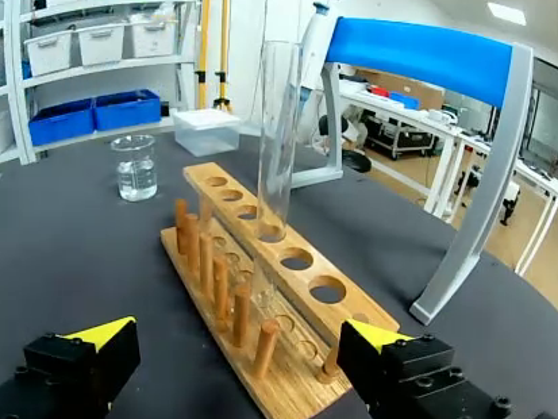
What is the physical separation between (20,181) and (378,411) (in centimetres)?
64.9

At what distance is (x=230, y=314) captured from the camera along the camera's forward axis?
0.696ft

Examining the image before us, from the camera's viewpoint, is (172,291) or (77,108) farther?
(77,108)

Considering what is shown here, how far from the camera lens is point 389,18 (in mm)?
3085

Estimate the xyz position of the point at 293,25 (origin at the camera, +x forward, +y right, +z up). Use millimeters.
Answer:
(2425, 208, 1839)

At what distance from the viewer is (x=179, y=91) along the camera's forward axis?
2.057 meters

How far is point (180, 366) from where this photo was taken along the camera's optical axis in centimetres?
18.1

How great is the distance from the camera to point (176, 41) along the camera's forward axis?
175.3 cm

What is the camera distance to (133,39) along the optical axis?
1283mm

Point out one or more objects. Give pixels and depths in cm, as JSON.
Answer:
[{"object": "pipette", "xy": [322, 29], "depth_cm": 30.2}]

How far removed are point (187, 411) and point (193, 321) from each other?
0.083 m

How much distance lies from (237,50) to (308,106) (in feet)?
3.334

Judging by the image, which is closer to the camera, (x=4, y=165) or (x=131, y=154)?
(x=131, y=154)

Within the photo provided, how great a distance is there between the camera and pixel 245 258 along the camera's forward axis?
0.278 metres

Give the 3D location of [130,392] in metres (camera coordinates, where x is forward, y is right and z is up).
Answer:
(0.152, -0.102, -0.131)

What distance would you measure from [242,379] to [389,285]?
185mm

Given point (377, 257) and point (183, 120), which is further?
point (183, 120)

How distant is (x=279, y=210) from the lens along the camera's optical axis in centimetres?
18.4
